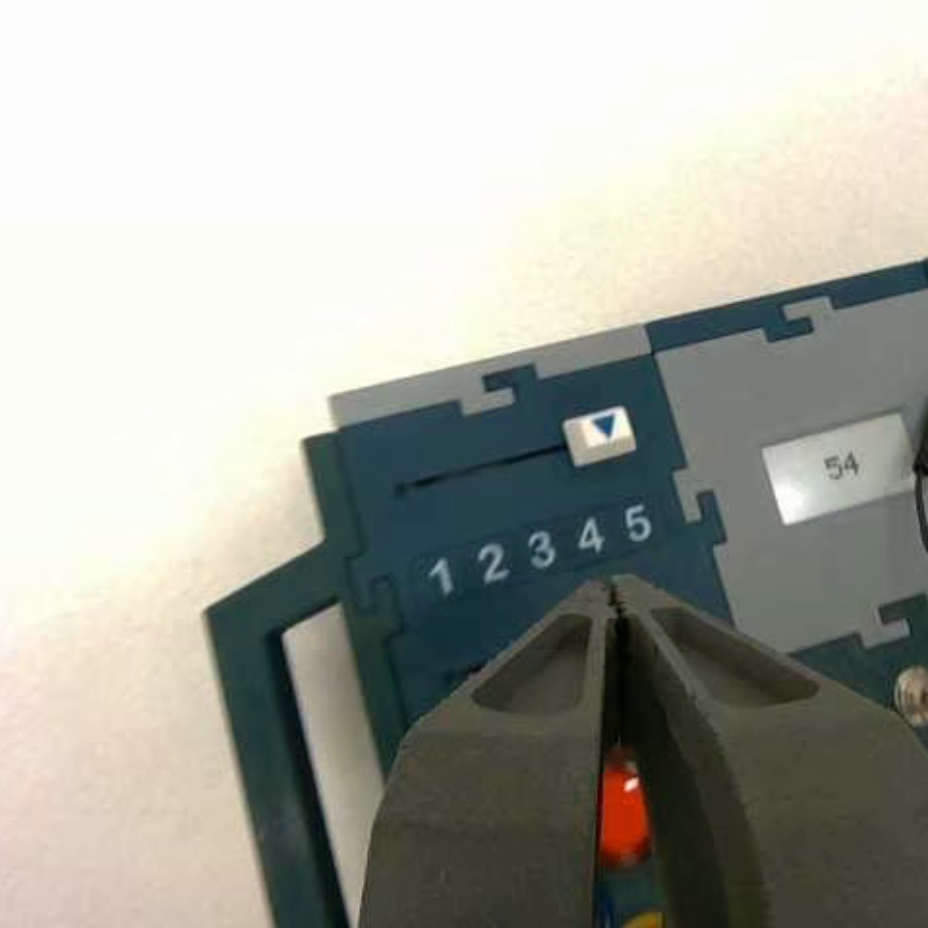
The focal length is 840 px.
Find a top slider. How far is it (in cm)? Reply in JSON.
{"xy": [600, 435], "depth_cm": 23.8}
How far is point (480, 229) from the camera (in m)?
0.35
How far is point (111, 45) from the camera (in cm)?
34.5
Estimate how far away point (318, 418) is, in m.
0.33
